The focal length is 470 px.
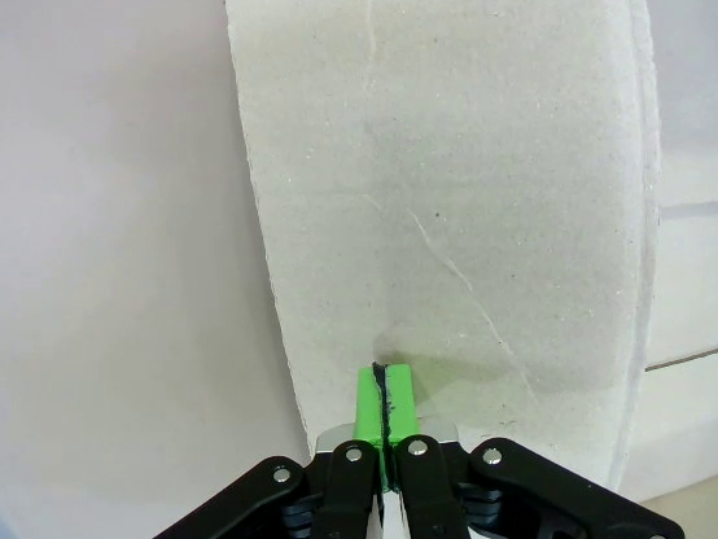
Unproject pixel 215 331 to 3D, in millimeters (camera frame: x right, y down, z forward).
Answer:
(-74, 32, 232)

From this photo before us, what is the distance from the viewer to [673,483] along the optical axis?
264 millimetres

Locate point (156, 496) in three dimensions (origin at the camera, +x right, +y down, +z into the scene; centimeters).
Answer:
(-14.2, 15.9, 28.0)

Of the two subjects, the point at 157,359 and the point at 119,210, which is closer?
the point at 119,210

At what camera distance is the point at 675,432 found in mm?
247

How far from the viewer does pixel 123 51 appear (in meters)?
0.19

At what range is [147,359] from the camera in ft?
0.79

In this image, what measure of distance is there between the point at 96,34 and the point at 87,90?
2.8cm

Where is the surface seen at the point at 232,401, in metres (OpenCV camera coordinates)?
(-0.070, 0.073, 0.247)

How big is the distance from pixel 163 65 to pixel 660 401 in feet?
1.08

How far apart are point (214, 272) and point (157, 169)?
5.8 cm

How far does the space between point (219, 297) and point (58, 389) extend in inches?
5.61

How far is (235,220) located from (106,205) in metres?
0.07

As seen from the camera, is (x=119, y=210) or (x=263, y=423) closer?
(x=119, y=210)

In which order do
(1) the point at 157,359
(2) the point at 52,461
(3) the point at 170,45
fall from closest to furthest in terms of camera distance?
(3) the point at 170,45, (1) the point at 157,359, (2) the point at 52,461

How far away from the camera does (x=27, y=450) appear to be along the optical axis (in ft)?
0.91

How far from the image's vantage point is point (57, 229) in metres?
0.22

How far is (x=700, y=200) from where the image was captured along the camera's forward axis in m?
0.20

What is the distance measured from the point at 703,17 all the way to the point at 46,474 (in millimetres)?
522

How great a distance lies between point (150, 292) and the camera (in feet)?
0.74

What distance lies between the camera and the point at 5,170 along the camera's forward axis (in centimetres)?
20.7

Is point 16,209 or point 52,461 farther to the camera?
point 52,461

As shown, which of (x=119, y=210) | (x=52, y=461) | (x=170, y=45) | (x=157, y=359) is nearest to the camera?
(x=170, y=45)
